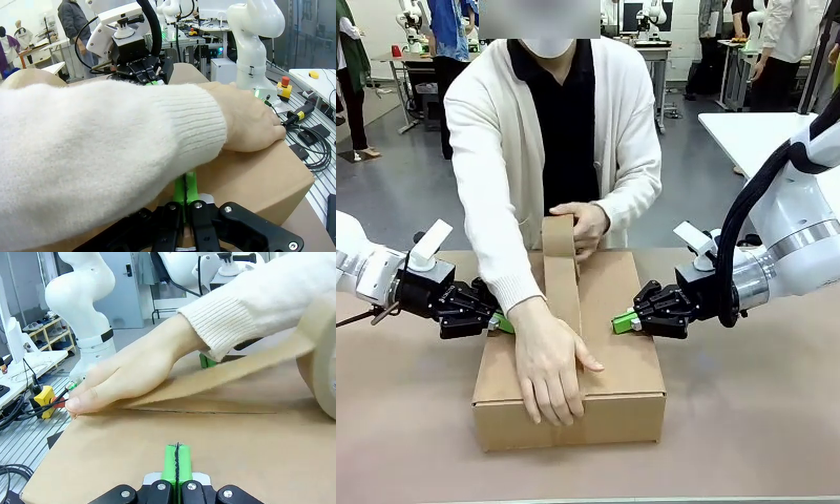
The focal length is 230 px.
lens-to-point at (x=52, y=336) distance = 298.8 centimeters
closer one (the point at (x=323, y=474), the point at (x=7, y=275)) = The point at (x=323, y=474)
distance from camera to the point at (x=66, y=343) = 329.8 centimeters
